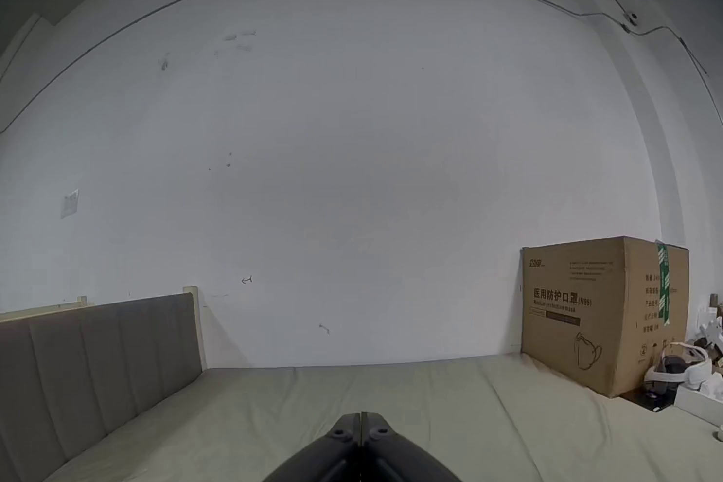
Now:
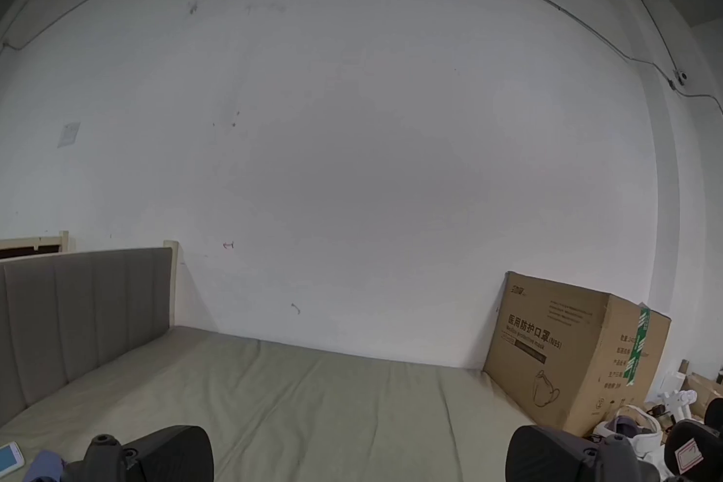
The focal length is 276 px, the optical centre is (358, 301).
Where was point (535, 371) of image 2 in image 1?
[572, 335]
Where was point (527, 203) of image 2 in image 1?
[523, 178]
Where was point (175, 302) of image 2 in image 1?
[204, 346]
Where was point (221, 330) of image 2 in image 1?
[254, 365]
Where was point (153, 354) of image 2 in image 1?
[190, 396]
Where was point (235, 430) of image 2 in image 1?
[287, 451]
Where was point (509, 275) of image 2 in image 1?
[523, 251]
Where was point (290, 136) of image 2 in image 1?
[285, 165]
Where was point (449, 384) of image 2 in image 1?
[491, 371]
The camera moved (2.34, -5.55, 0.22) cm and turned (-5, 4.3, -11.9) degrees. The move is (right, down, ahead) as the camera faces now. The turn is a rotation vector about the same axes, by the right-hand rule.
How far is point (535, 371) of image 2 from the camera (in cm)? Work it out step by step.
In image 1: (572, 335)
Lens distortion: too large to triangulate
Depth ≈ 88.0 cm
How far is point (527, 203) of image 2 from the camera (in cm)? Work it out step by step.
In image 1: (523, 178)
Lens distortion: too large to triangulate
Depth ≈ 112.4 cm
